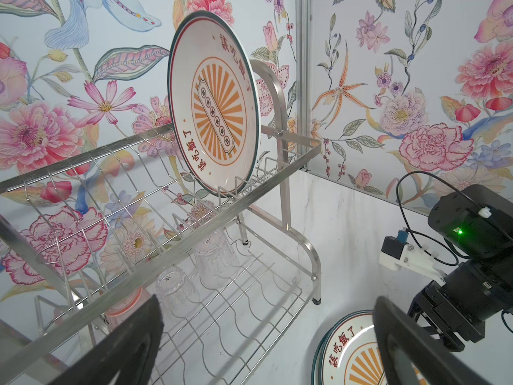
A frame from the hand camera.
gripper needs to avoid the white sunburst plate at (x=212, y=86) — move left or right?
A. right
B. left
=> A
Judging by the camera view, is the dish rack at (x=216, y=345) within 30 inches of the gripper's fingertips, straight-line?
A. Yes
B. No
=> A
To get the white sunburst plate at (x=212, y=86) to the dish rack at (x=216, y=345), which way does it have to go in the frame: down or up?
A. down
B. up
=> A
